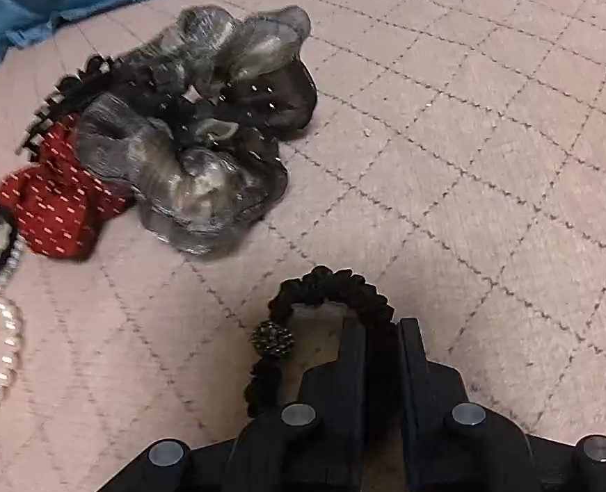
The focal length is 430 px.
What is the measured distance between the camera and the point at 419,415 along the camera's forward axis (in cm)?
7.8

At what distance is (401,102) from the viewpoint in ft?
0.609

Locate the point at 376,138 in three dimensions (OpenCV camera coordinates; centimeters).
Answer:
(3.1, -4.6, 17.8)

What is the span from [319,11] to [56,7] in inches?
17.07

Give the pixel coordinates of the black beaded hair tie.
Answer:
[336, 289]

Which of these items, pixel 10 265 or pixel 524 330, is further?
pixel 10 265

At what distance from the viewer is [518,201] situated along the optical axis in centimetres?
14.1

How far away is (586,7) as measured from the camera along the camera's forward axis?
18.8 centimetres

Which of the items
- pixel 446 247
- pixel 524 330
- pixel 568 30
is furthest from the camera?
pixel 568 30

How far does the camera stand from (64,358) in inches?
6.45

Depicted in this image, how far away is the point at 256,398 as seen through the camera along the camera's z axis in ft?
0.420

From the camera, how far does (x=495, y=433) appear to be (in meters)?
0.068

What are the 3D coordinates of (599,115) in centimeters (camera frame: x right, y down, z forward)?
(12.9, -5.7, 14.8)

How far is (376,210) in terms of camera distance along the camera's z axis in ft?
0.520

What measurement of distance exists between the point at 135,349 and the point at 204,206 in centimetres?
6.3

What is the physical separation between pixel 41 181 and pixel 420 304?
0.656 ft

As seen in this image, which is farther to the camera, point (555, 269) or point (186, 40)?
point (186, 40)
